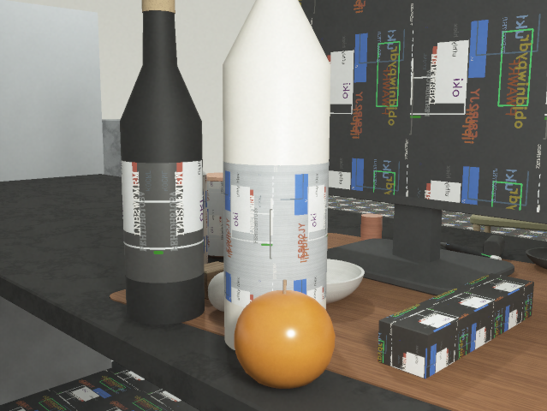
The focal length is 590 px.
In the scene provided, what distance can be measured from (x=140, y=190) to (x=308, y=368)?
9.00 inches

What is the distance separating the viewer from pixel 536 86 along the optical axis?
61.2 centimetres

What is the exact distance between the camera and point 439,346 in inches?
17.45

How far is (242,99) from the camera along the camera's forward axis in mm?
447

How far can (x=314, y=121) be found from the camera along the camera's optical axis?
0.453 m

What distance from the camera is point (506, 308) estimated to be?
525 millimetres

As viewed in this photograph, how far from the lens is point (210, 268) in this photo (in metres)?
0.625

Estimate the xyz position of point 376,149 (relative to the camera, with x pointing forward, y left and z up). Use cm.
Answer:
(76.3, -13.4, 7.3)

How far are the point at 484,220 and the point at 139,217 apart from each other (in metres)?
1.945

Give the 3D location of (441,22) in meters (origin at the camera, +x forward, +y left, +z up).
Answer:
(0.680, -0.194, 0.212)

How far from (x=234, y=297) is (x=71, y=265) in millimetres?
360

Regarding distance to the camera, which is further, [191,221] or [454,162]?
[454,162]

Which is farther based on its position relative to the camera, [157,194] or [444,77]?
[444,77]

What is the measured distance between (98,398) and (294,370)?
1.551m

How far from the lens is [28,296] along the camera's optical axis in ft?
2.146

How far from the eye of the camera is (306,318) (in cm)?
40.1

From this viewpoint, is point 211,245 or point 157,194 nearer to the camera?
point 157,194
